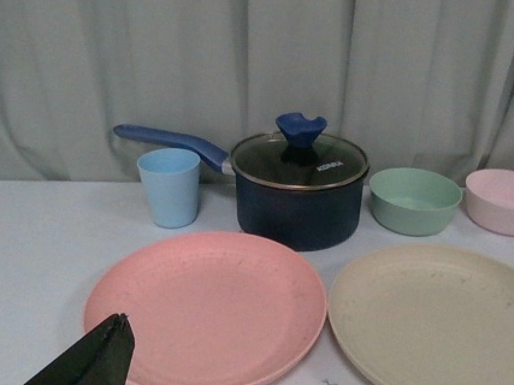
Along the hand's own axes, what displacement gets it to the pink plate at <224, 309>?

Go 5.8 centimeters to the left, 25.3 centimeters down and 29.6 centimeters forward.

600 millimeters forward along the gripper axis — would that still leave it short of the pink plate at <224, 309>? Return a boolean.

False

